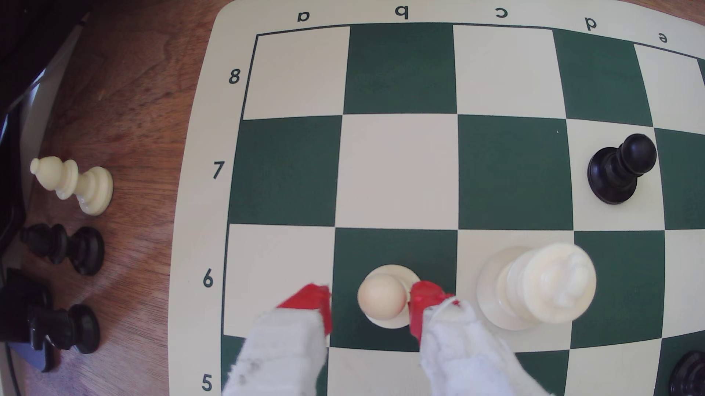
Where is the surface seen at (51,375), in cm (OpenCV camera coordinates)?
(-15.5, 8.2, 14.7)

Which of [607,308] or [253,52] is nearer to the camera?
[607,308]

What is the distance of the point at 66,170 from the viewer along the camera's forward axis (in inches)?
5.23

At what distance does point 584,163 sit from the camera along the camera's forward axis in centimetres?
13.1

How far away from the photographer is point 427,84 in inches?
5.70

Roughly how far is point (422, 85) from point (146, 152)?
4.24 inches

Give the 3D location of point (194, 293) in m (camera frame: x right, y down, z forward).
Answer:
(-0.060, 0.029, 0.142)

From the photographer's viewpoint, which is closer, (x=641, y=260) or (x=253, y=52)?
(x=641, y=260)

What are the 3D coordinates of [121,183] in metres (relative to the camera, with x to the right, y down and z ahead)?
(-0.101, -0.010, 0.157)

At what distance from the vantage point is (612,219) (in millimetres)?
126

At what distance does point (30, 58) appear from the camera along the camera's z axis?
181 millimetres

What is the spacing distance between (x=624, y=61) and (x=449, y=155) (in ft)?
0.265

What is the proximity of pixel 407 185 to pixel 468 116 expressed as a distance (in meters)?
0.030

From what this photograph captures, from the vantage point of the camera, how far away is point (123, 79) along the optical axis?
17.0cm

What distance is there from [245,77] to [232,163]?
0.034 metres

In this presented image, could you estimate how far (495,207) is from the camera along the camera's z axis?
0.133 m

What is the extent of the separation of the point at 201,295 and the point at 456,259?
0.276 ft

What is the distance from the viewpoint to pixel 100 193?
15.2 centimetres

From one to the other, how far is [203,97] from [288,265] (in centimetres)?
7.3

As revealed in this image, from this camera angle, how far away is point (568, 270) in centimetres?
7.3

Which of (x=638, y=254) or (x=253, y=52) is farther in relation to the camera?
(x=253, y=52)
